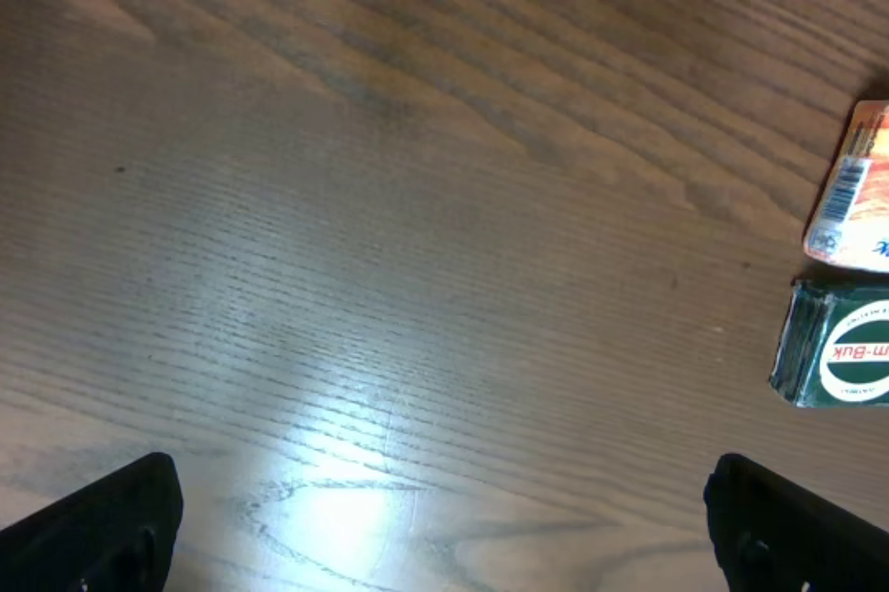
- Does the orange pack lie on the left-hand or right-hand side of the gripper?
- Right
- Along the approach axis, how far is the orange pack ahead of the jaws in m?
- ~0.160 meters
